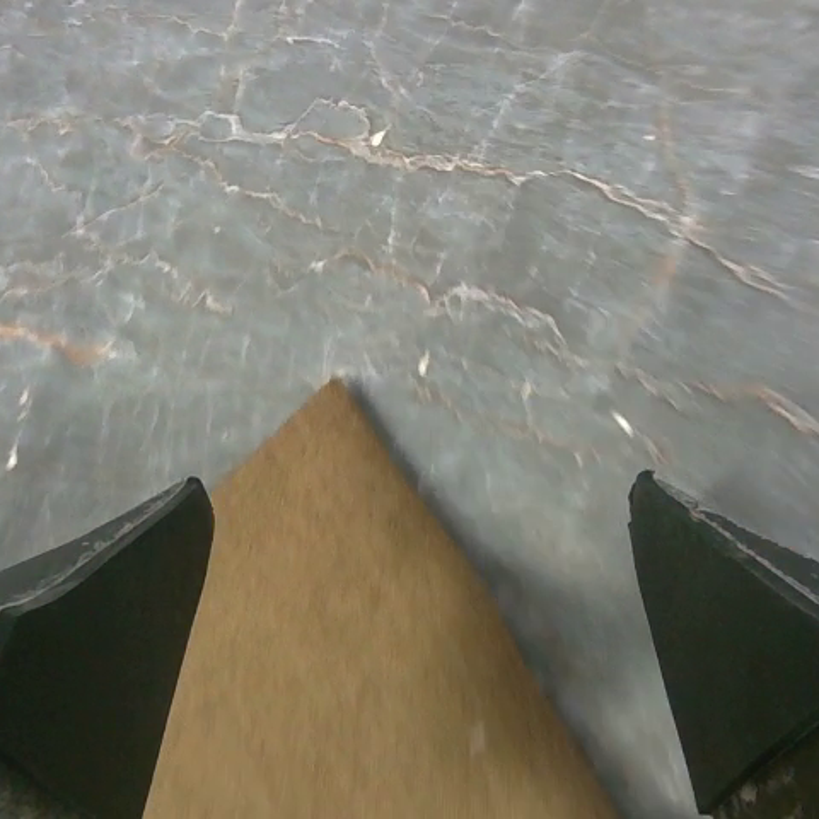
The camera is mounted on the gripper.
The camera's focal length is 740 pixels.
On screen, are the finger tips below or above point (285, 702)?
Above.

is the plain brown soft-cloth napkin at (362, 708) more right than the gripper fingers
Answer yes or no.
No.

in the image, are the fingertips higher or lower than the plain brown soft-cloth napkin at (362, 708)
Higher.

